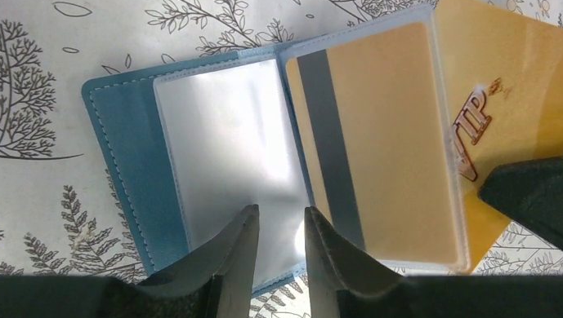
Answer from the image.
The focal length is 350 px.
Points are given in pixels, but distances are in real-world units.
The estimated distance from pixel (542,51) to pixel (392,209) is 2.6 inches.
The range from the camera to pixel (292,99) is 5.6 inches.
Pixel (463,136) appears at a camera distance of 4.5 inches.
The camera is separated from pixel (273,182) by 5.9 inches.
From the viewpoint of this photo, pixel (542,51) is 3.9 inches away.
The camera is separated from pixel (392,209) by 5.1 inches.
The z-distance from the camera to pixel (407,227) is 5.0 inches.
